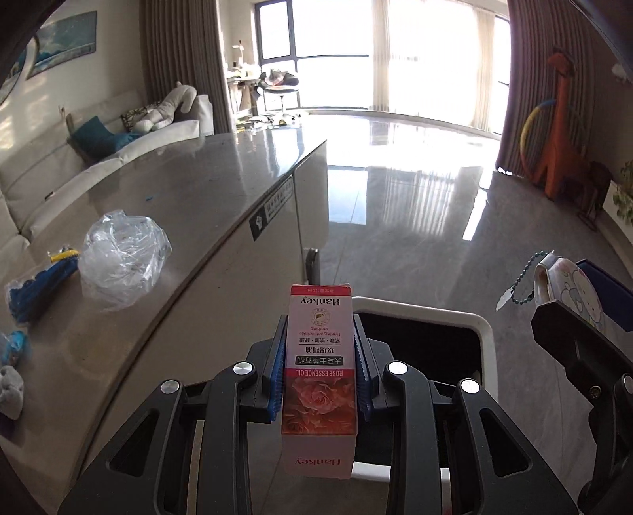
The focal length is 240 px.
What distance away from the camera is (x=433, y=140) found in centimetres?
208.4

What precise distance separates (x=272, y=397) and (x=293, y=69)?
162.21 inches

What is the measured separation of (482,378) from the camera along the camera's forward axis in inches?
8.14

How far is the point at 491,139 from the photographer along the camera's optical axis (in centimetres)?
265.5

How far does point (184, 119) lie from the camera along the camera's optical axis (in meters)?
1.466

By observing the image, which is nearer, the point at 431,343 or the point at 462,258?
the point at 431,343

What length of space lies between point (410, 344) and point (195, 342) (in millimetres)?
262

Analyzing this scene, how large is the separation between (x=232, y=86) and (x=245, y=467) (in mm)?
3477

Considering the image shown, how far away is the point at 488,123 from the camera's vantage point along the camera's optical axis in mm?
2491

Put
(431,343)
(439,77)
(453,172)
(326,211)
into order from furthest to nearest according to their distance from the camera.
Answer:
(439,77), (453,172), (326,211), (431,343)

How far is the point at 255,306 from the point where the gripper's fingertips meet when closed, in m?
0.180

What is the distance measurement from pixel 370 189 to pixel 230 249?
109.8cm

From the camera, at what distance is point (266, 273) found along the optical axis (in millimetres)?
309

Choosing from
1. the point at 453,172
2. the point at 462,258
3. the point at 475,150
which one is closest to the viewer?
the point at 462,258

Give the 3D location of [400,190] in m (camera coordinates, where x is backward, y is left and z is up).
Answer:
(-1.171, -0.430, 0.386)

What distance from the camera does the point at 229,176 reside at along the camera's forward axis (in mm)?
309

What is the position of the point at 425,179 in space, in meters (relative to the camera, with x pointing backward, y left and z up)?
(-1.296, -0.648, 0.514)

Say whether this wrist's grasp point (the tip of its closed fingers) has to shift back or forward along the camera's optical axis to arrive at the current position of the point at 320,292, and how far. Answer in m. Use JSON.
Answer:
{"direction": "back", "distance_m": 0.019}

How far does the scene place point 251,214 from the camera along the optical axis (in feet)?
0.802

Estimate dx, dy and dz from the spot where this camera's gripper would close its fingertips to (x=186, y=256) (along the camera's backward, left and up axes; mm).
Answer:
(-52, 109, 42)

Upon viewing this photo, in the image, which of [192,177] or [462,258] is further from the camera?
[462,258]

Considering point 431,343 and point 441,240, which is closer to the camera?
point 431,343

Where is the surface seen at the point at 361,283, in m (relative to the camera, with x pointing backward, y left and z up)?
(-0.708, -0.127, -0.054)

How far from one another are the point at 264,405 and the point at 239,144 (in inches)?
20.50

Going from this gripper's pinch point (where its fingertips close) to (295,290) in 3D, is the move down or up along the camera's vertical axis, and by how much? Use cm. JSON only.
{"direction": "up", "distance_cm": 2.3}

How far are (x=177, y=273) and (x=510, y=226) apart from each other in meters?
1.324

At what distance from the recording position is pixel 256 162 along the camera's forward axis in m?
0.345
